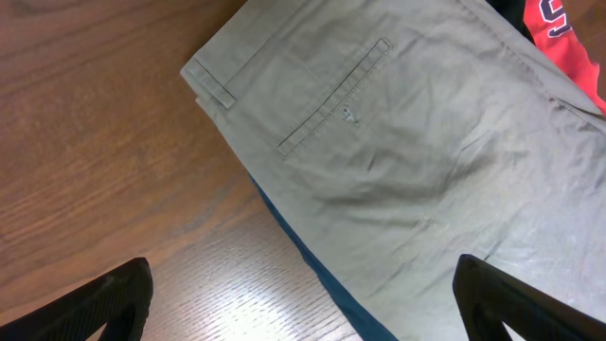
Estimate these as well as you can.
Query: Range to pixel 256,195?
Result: 0.299m
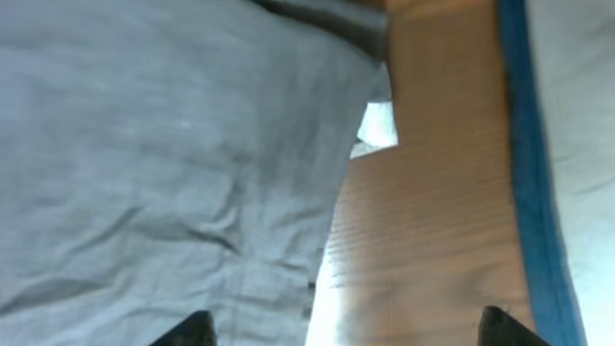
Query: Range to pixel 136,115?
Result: 0.236m
